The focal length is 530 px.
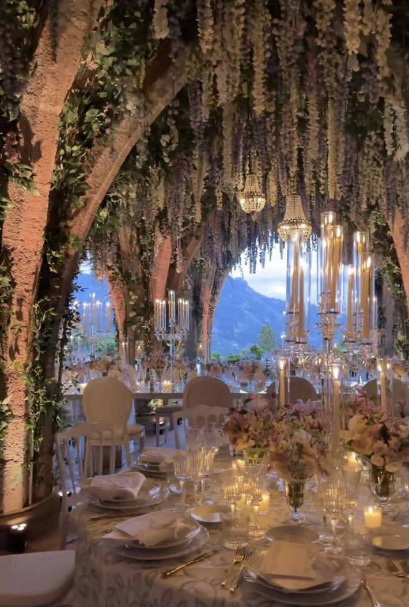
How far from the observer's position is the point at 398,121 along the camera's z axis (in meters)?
3.46

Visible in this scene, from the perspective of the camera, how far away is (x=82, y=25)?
108 inches

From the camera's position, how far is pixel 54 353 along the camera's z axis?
338 centimetres

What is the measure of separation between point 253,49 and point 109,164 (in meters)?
1.10

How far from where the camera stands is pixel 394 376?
5.10 meters

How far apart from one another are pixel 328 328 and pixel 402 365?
3.87 meters

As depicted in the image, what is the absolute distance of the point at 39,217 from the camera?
3.12m

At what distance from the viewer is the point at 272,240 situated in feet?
31.6

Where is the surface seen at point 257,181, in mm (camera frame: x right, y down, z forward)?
(603, -1382, 6031)

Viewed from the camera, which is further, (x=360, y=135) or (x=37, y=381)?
(x=360, y=135)

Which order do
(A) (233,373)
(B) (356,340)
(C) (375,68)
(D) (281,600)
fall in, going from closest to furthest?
(D) (281,600) < (B) (356,340) < (C) (375,68) < (A) (233,373)

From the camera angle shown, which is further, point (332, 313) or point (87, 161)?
point (87, 161)

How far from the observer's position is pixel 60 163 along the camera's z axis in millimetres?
3240

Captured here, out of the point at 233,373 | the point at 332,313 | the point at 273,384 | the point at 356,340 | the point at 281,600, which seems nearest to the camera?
the point at 281,600

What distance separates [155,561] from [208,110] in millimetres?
2729

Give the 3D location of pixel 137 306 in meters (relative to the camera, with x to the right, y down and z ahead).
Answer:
(-0.93, 0.05, 7.44)

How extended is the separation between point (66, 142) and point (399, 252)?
4.24 meters

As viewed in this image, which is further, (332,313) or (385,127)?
(385,127)

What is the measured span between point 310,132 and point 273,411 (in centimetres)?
226

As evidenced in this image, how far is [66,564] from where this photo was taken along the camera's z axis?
6.63 ft

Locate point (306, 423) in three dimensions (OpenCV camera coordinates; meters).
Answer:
(0.34, 0.40, 1.79)

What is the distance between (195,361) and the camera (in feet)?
23.2

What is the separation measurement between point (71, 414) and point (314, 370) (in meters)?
2.92
